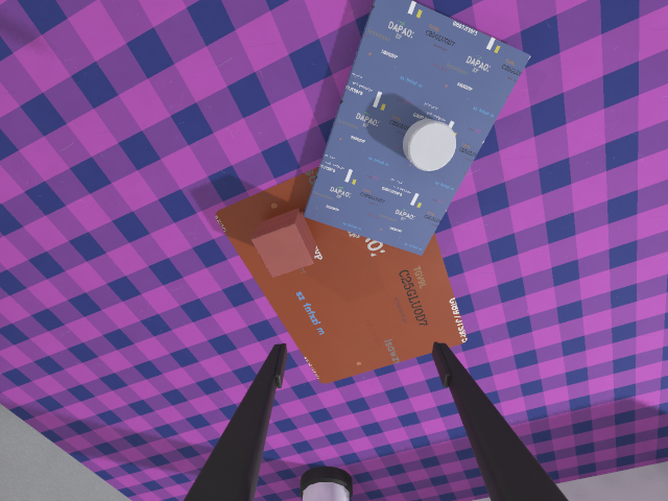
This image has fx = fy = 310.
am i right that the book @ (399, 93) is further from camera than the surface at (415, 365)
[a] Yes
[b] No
b

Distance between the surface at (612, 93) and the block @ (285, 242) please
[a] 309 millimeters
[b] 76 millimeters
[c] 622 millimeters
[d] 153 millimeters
a

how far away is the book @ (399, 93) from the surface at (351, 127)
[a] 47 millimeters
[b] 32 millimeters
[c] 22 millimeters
a

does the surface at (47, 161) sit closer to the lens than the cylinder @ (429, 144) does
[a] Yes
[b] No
b

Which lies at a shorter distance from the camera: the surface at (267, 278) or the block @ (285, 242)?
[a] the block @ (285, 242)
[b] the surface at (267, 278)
a

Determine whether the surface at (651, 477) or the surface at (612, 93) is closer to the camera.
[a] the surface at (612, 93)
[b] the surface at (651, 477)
a

